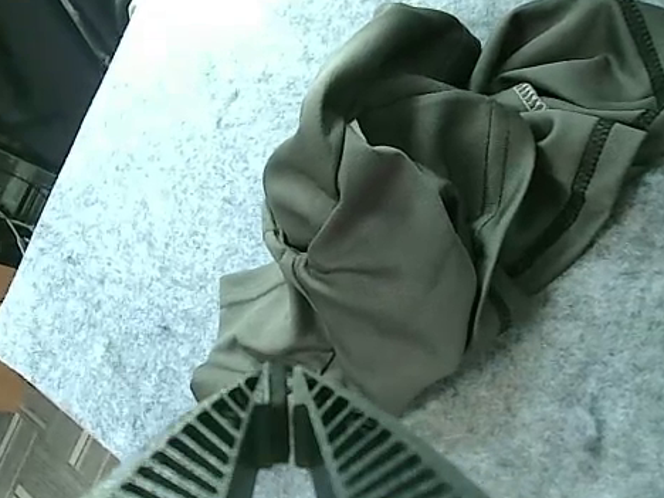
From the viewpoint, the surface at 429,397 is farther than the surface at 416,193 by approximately 5.1 cm.
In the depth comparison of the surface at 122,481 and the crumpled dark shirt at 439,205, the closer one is the surface at 122,481.
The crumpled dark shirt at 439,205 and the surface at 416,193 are 0.9 cm apart.
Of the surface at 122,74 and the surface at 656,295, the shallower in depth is the surface at 656,295.
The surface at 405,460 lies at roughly 9.9 cm from the camera.
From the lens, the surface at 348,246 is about 23.6 cm away.
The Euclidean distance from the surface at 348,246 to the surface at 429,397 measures 8.9 cm.
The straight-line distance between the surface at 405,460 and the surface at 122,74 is 42.7 cm.
